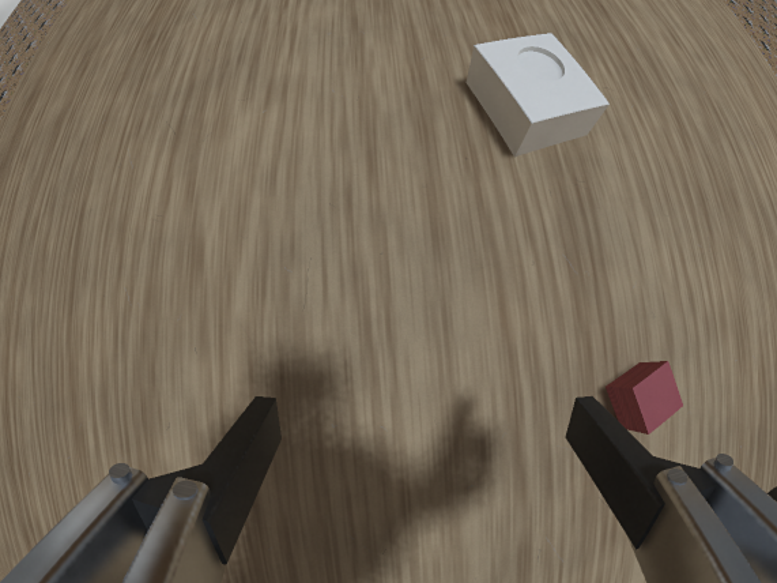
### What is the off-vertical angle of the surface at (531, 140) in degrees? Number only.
0

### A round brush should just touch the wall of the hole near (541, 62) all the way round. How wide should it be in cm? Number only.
2.8

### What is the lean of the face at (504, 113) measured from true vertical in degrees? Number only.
0

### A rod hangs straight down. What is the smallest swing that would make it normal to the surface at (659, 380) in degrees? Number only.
1

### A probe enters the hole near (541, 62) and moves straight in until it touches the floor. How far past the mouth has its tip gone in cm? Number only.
0.4

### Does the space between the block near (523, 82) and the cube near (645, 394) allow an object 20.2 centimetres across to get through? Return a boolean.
false

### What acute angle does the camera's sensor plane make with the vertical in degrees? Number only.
79

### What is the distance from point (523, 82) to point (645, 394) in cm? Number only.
16.6

